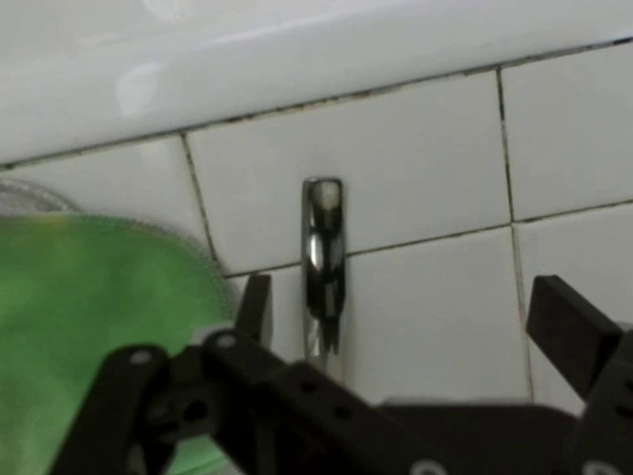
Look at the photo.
**Question:** With the gripper opened to 3 cm, will the handle fit between the fingers? (yes/no)
**Answer:** yes

**Question:** Work out how far the white-tiled table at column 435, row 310 is from the cloth at column 59, row 310.
**Answer:** roughly 13.6 cm

**Question:** What's the camera depth reading for the handle?
**Answer:** roughly 17.5 cm

**Question:** Give the true size of the handle along its longest axis.
**Answer:** roughly 6.9 cm

**Question:** Compute the depth of the cloth in camera coordinates.
**Answer:** roughly 16.7 cm

